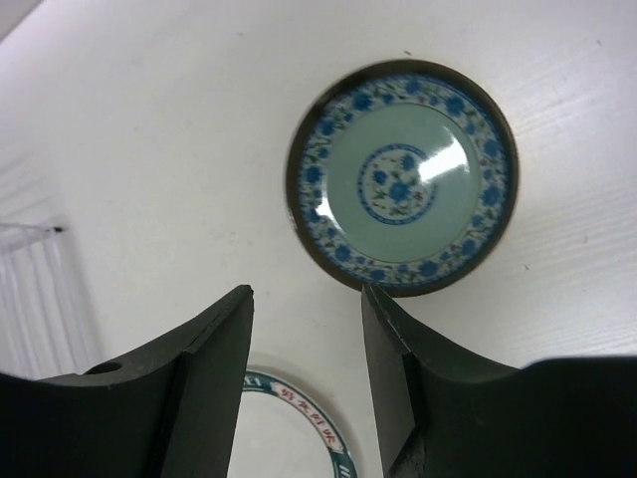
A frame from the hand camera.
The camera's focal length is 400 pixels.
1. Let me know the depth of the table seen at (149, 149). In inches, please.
13.9 in or so.
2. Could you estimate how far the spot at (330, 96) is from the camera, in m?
I'd estimate 0.265 m.
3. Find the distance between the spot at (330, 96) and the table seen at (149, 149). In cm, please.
Roughly 18.5 cm in a straight line.
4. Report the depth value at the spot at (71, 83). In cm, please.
Maybe 38.0 cm.
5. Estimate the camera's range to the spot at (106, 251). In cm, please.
39.0 cm or so.
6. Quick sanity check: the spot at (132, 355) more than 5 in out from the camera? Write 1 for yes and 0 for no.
0
